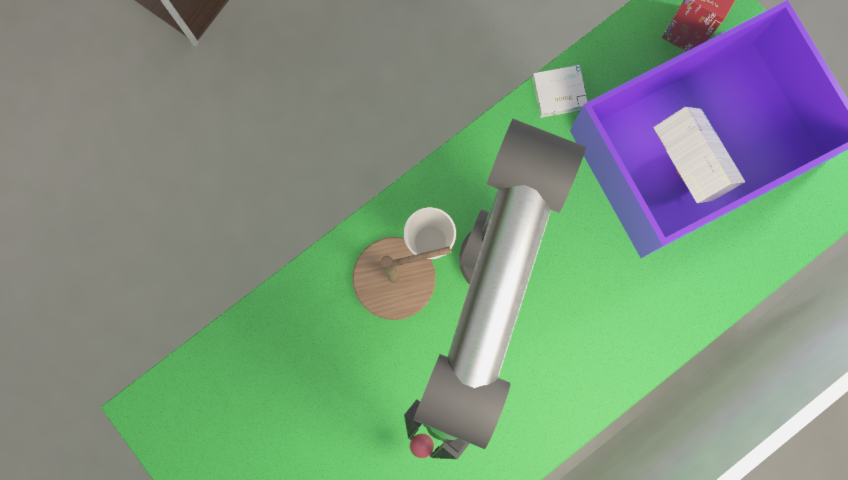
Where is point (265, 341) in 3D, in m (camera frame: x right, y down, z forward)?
(-0.276, 0.177, 1.692)

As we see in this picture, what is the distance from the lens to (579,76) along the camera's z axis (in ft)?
5.654

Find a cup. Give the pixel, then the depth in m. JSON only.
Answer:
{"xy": [429, 231], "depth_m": 1.622}

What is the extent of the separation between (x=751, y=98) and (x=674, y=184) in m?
0.212

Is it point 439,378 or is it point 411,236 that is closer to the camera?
point 439,378

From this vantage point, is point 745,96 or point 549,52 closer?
point 745,96

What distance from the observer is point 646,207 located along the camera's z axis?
1544mm

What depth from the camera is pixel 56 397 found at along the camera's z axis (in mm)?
2307

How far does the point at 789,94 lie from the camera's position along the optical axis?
5.642 ft

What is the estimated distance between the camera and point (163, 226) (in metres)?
2.362

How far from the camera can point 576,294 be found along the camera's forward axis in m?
1.696

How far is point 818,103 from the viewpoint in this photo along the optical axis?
1639mm

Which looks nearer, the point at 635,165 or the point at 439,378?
the point at 439,378

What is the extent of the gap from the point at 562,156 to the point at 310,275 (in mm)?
612

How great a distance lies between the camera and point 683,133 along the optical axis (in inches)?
61.44

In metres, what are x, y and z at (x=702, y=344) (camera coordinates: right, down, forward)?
(0.482, 0.181, 1.681)

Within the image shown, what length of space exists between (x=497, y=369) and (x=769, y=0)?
5.113 feet

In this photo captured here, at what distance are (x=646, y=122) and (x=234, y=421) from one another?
2.937 ft
